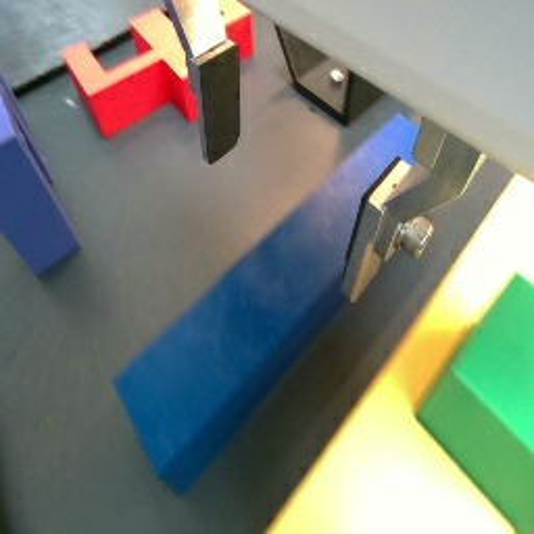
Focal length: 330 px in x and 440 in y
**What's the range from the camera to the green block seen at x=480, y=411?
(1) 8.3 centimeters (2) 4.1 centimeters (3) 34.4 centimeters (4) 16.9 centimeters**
(1)

